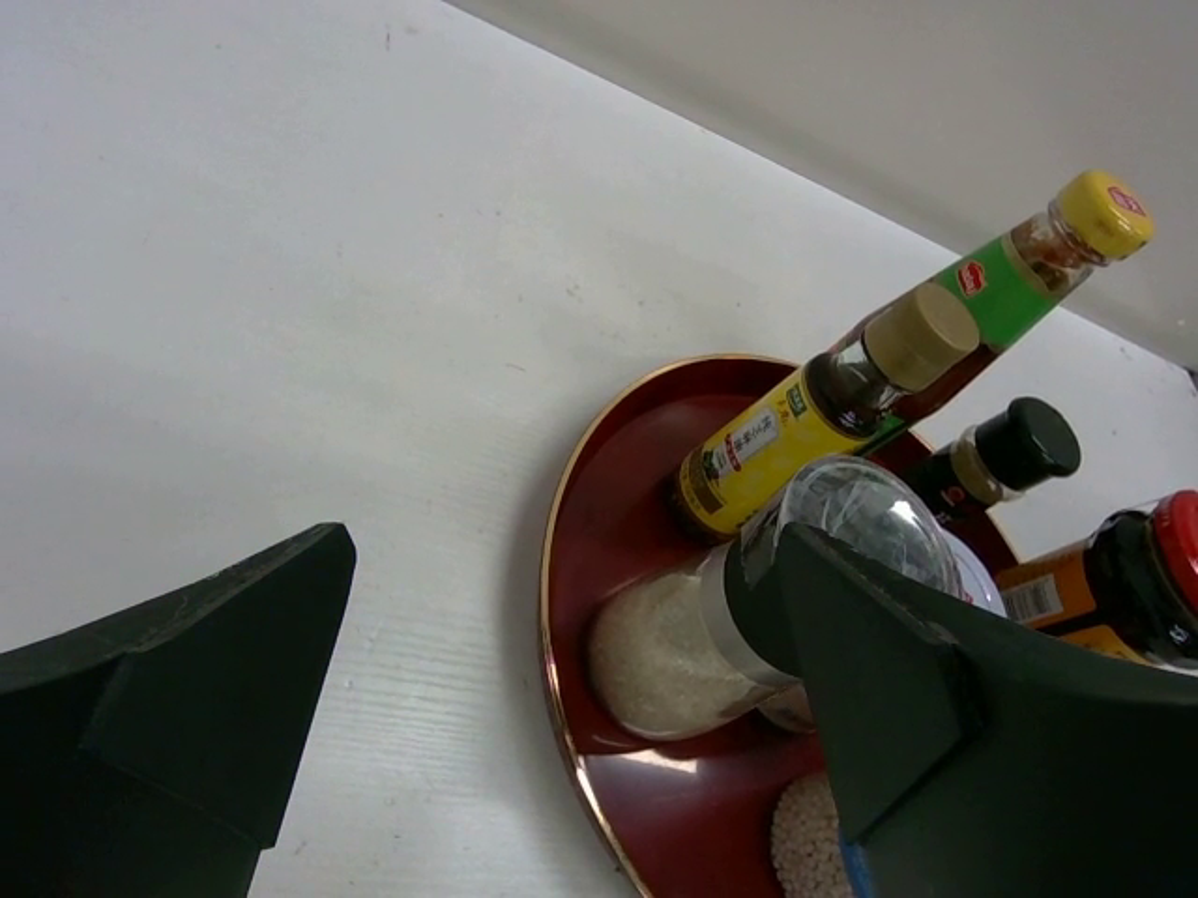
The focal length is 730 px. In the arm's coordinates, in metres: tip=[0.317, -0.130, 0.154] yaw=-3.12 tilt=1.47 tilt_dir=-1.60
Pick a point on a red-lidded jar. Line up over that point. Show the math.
Red-lidded jar: at (1116, 593)
Where the gripper would land: (391, 704)
Gap right in the image ≈ 0.258 m
Gap up in the image ≈ 0.044 m
Image right, in the arm's axes = (cos(yaw), sin(yaw)) = (cos(-3.12), sin(-3.12)) = (-1.000, -0.022)
Image up, in the arm's axes = (-sin(yaw), cos(yaw)) = (0.022, -1.000)
Move = gap right × image right + gap up × image up = 0.258 × (-1.000, -0.022) + 0.044 × (0.022, -1.000) = (-0.257, -0.050) m
Target = tip + move = (0.317, -0.130) + (-0.257, -0.050) = (0.060, -0.180) m
Distance to move = √((-0.257)² + (-0.050)²) = 0.262 m
Lined up before the move (within 0.02 m)? 0.262 ≥ 0.02, so no
